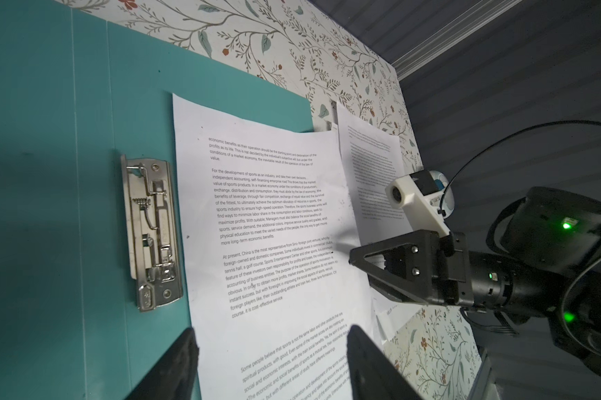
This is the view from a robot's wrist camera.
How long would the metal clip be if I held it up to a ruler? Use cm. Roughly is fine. 10 cm
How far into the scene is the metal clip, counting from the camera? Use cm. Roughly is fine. 17 cm
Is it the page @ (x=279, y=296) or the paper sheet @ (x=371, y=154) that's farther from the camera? The paper sheet
